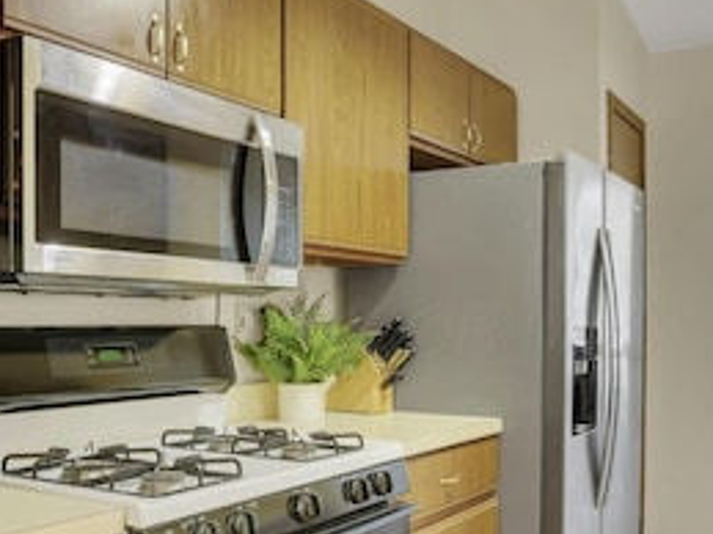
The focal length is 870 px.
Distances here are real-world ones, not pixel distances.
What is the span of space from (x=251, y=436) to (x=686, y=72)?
2789 millimetres

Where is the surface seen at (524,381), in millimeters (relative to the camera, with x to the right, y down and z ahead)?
(503, 340, 2509)

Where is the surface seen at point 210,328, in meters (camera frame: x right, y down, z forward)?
(-0.38, 0.17, 2.42)

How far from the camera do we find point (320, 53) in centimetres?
242

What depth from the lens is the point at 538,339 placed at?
2.49 m

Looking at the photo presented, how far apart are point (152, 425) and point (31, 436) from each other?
0.33m

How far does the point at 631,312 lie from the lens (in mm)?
3017

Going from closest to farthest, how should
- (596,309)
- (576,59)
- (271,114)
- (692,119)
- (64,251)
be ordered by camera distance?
(64,251), (271,114), (596,309), (576,59), (692,119)

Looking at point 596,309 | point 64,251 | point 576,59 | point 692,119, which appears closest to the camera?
point 64,251

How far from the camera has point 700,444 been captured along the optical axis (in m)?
3.72

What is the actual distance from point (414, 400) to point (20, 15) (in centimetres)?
153

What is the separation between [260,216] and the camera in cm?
208

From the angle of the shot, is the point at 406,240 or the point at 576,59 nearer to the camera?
the point at 406,240

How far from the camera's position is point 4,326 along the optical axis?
198cm

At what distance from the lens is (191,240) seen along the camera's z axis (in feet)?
6.41

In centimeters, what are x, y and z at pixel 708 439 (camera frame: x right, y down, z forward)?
(160, 78, 370)

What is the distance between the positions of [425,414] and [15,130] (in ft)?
4.76

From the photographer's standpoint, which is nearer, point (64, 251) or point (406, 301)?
point (64, 251)

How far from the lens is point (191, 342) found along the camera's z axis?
7.73ft

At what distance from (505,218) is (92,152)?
1250 mm

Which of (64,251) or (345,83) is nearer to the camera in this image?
(64,251)

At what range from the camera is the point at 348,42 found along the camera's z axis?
8.29 ft

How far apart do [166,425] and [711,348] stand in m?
2.51
